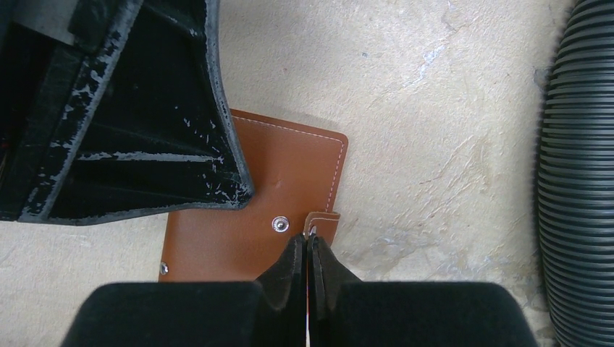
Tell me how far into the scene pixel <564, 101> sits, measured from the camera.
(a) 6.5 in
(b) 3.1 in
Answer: a
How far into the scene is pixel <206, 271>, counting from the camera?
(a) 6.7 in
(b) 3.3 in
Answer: a
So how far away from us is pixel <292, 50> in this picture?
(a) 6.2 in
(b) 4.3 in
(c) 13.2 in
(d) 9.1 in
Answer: a
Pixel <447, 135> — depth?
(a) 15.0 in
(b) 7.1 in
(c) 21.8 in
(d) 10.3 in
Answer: b
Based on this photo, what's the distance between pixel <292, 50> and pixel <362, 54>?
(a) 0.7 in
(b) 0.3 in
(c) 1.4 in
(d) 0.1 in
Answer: c
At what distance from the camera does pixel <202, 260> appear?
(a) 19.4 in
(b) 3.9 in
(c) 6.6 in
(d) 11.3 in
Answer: c
